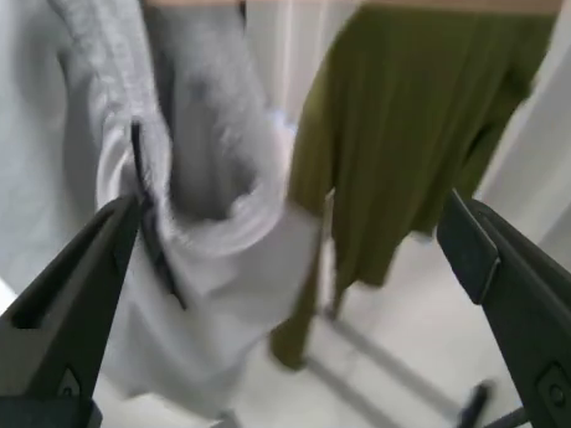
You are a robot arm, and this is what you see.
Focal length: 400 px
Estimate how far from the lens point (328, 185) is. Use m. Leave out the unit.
0.527
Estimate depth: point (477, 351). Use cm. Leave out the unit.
119.1
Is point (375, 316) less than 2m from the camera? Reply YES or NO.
YES.
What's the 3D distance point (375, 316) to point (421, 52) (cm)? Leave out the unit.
93.8
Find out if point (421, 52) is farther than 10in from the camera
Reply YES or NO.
YES.
